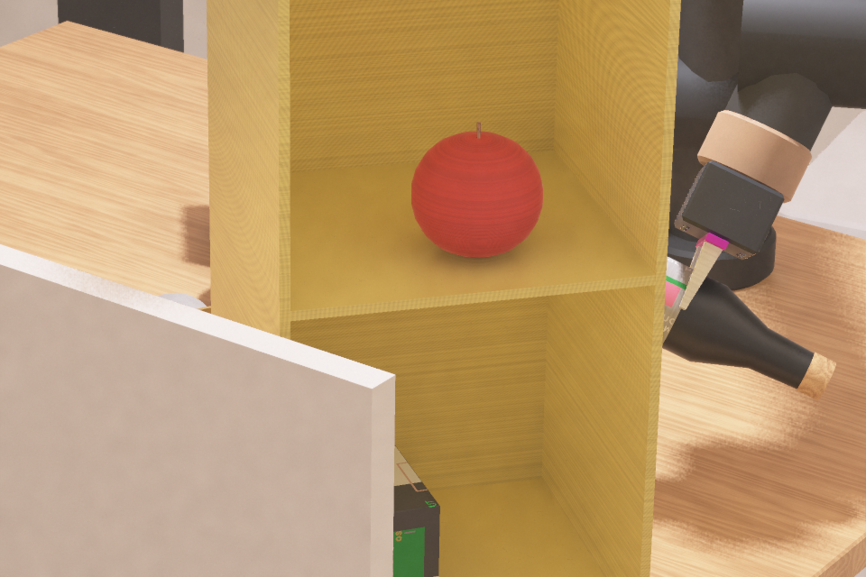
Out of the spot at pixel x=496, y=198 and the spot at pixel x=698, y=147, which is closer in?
Between the spot at pixel x=496, y=198 and the spot at pixel x=698, y=147, the lens is nearest to the spot at pixel x=496, y=198.

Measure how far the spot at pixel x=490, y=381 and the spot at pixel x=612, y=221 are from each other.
The actual distance between the spot at pixel x=490, y=381 and the spot at pixel x=612, y=221 is close to 0.22m.

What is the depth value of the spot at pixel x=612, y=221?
Relative to the camera, the spot at pixel x=612, y=221 sits at a depth of 1.95m.

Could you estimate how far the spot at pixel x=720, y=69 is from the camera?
The spot at pixel x=720, y=69 is at a depth of 2.43m.

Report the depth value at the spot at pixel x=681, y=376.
From the viewpoint of this photo, the spot at pixel x=681, y=376 is 2.34m away.

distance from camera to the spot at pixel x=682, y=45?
The spot at pixel x=682, y=45 is at a depth of 2.44m.

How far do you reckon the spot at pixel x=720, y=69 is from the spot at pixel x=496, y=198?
The real-world distance between the spot at pixel x=720, y=69 and the spot at pixel x=496, y=198 is approximately 0.62m.

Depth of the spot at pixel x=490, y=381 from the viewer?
The spot at pixel x=490, y=381 is at a depth of 2.13m.

